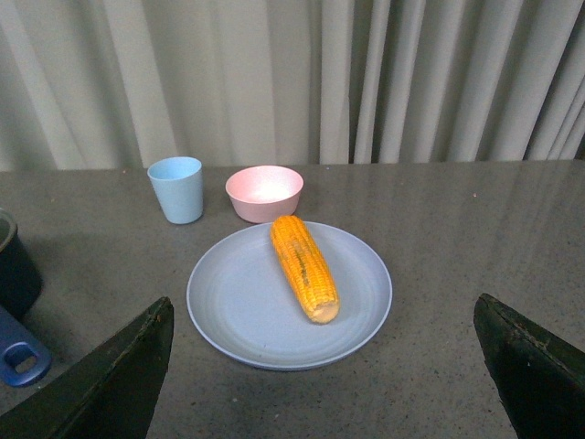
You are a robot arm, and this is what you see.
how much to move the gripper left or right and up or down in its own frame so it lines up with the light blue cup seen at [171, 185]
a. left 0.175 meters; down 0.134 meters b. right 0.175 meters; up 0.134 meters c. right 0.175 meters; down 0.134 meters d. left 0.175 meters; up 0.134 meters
a

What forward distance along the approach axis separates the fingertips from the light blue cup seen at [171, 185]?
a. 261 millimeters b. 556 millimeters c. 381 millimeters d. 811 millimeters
c

